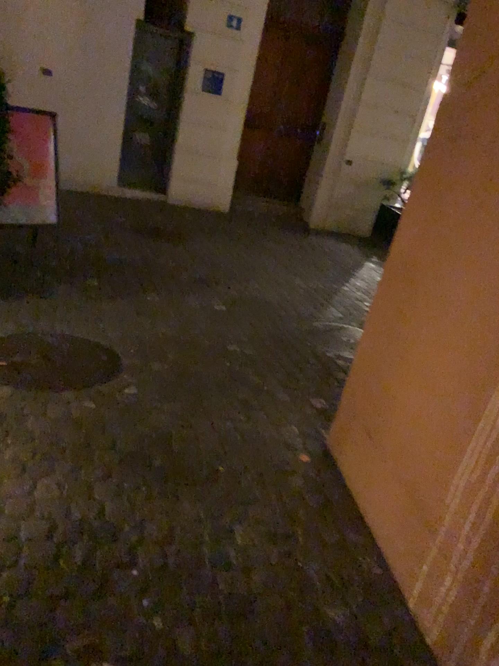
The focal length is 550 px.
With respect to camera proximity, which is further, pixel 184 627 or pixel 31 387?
pixel 31 387

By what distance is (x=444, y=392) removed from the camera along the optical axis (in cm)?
174

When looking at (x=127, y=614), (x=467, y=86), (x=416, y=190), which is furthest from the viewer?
(x=416, y=190)

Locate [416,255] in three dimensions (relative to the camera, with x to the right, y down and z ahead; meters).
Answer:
(0.61, -0.26, 2.02)

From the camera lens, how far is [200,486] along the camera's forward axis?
6.97 feet

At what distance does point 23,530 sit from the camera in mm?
1736

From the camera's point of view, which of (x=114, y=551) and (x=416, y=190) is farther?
(x=416, y=190)

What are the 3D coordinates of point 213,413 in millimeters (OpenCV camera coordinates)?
(-170, 420, 2646)

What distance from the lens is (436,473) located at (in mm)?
1726

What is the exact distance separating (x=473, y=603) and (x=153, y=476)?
1.16 m

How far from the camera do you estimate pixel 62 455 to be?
211 cm

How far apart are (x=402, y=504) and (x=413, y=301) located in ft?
2.33

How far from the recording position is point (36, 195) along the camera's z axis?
4078mm

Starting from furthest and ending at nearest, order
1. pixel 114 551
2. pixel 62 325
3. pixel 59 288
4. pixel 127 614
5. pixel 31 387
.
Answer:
pixel 59 288, pixel 62 325, pixel 31 387, pixel 114 551, pixel 127 614

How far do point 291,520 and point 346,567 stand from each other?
0.86 feet

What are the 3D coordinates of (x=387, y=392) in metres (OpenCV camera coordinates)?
(0.53, 0.25, 2.10)

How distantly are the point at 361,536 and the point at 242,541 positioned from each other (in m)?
0.47

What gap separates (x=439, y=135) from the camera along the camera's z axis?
1.99 meters

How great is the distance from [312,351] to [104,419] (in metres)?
1.68

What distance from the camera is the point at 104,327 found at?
336cm

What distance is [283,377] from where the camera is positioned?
3203mm

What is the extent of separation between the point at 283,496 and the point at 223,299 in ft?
7.86

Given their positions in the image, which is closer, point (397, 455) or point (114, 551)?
point (114, 551)
